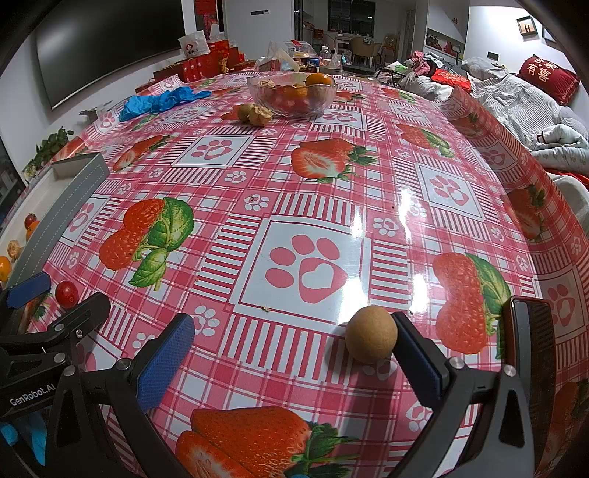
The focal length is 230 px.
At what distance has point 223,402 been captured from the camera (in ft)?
0.29

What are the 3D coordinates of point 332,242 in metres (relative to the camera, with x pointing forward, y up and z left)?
(0.144, 0.006, -0.028)

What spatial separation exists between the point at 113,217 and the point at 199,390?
0.574ft

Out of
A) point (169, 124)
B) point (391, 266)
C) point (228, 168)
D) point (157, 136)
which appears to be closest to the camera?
point (391, 266)

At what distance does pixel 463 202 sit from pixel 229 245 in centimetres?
21.8

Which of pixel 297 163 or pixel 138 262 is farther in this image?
pixel 297 163

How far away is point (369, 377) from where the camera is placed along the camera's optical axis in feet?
0.31

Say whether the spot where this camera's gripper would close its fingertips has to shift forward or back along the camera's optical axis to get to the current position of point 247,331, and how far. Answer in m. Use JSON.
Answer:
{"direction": "back", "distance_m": 0.018}

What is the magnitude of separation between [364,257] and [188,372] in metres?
0.12

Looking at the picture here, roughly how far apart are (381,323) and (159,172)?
0.24 metres

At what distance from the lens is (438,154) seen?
0.736ft

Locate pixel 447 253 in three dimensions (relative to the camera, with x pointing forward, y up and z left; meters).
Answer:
(0.137, -0.002, -0.117)

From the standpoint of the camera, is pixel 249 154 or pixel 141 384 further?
pixel 249 154

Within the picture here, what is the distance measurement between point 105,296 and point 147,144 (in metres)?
0.24

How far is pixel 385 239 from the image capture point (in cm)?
14.5

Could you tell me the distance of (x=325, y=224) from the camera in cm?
15.3

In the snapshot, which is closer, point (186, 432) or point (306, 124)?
point (186, 432)

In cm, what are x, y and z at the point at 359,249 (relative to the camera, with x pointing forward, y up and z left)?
(14.1, 0.2, -4.5)

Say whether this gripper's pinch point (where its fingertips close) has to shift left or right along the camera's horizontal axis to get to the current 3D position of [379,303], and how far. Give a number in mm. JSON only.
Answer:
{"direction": "right", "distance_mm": 50}

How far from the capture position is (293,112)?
25.2 cm

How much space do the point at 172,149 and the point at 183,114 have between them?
14.4cm

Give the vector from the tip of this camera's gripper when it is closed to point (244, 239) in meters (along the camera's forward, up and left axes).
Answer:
(0.017, 0.044, 0.030)

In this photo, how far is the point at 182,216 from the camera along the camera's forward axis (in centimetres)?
16.0

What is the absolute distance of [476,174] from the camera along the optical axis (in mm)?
206

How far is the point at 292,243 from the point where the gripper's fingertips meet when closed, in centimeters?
4.3

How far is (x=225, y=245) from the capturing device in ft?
0.47

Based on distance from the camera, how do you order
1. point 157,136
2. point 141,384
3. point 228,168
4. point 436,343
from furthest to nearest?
point 157,136, point 228,168, point 436,343, point 141,384
